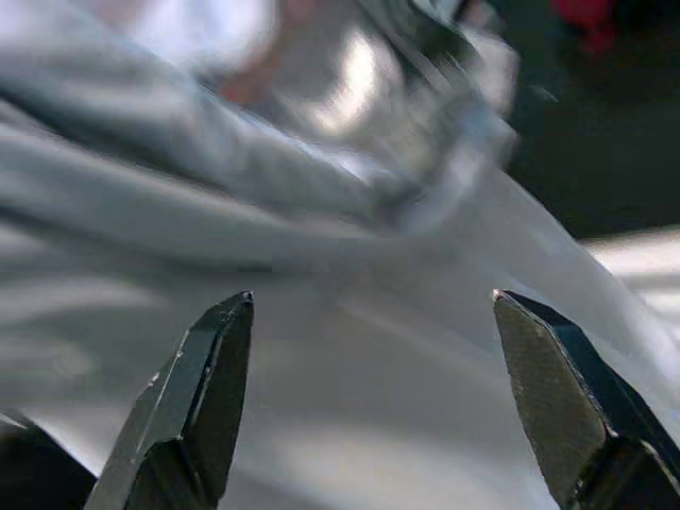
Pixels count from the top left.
pixel (x=598, y=390) or pixel (x=234, y=315) farther away: pixel (x=234, y=315)
pixel (x=218, y=361) or pixel (x=512, y=302) farther away: pixel (x=512, y=302)
pixel (x=638, y=239) or pixel (x=205, y=374) farther away: pixel (x=638, y=239)
pixel (x=662, y=447) range from camera: 6.4 centimeters
dist pixel (x=638, y=239) to pixel (x=512, y=302): 96.0 centimeters
